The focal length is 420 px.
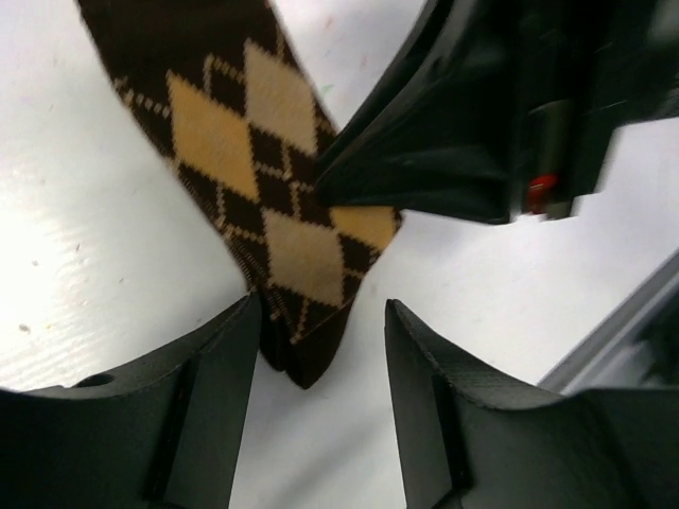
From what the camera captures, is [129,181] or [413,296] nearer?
[129,181]

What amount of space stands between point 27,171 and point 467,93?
0.161 m

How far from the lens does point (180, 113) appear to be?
0.526ft

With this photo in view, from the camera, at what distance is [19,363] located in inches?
5.86

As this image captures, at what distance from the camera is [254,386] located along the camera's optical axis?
185 mm

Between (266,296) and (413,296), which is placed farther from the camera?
(413,296)

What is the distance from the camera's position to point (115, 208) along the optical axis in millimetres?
167

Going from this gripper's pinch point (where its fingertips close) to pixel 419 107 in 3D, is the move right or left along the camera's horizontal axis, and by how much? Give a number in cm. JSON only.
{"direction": "right", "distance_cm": 3.2}

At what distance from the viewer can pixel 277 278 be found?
0.560 feet

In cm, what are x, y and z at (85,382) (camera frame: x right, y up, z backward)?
(-4.6, -2.3, -7.5)

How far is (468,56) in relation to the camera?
0.111 metres

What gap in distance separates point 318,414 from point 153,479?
13.5 cm

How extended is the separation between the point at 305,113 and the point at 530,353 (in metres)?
0.203

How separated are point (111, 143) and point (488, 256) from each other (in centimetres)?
21.0

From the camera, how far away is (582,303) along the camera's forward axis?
293 mm

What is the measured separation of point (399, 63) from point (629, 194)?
0.283 meters

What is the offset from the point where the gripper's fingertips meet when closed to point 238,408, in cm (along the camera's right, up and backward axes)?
(-2.3, -2.6, 3.0)

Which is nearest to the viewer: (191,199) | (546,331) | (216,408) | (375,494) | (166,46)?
(216,408)

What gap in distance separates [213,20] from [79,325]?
0.432 ft

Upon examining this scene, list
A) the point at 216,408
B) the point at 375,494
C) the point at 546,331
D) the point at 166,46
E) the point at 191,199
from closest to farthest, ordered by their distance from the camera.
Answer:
the point at 216,408, the point at 166,46, the point at 191,199, the point at 375,494, the point at 546,331

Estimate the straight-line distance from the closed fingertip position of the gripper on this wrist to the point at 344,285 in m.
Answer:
0.036

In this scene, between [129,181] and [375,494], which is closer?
[129,181]

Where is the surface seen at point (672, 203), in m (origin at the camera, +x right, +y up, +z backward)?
(0.294, 0.048, -0.361)

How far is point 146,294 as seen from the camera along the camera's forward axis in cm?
17.0

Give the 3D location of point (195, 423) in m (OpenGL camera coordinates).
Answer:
(-0.029, -0.034, -0.085)

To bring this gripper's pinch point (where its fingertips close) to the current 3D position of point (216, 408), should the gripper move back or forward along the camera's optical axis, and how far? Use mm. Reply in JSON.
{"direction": "back", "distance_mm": 50}

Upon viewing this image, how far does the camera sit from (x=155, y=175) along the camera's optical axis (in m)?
0.175
